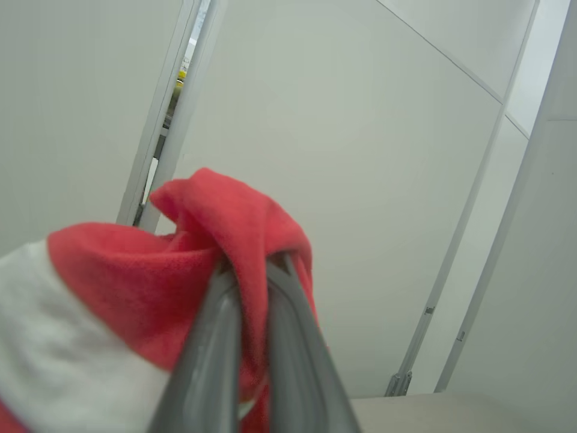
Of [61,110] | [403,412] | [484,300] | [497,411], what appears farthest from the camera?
[484,300]

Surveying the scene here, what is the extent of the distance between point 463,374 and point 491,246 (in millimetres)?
469

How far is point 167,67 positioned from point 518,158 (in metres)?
1.166

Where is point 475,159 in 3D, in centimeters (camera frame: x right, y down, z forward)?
(67.3, -20.7, 112.1)

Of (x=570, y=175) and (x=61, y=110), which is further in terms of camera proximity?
(x=570, y=175)

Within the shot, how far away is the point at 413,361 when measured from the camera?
4.064ft

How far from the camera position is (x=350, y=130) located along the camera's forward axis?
793 mm

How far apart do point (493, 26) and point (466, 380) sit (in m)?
1.184

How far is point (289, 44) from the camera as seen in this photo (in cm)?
64.6

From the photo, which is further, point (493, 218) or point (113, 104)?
point (493, 218)

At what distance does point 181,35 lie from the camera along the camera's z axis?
532 millimetres

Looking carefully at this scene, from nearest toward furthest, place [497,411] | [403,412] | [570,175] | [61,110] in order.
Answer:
[61,110] → [403,412] → [497,411] → [570,175]

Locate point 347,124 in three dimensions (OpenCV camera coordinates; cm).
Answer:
(15.2, -24.0, 78.3)

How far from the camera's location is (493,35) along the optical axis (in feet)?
3.155

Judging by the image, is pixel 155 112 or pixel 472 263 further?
pixel 472 263

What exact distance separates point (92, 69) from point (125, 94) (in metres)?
0.064

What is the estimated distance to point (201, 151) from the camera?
60.3cm

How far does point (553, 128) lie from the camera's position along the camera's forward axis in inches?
39.15

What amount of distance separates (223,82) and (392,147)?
1.735 feet

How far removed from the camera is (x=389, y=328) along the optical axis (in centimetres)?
110.5

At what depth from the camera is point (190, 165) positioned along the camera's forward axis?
0.596 meters

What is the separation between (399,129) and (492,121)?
492mm

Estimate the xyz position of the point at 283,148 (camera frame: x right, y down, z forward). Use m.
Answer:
(-0.014, -0.162, 0.703)
